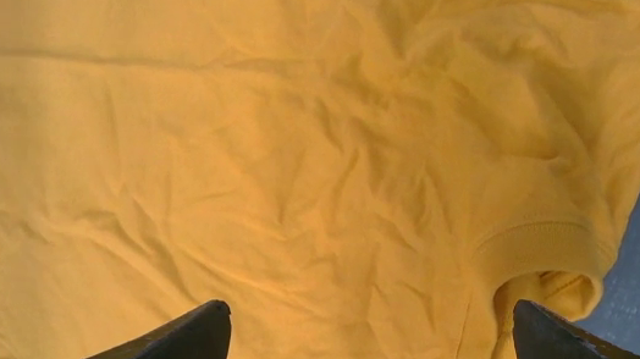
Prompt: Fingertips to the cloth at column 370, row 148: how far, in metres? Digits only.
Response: 0.113

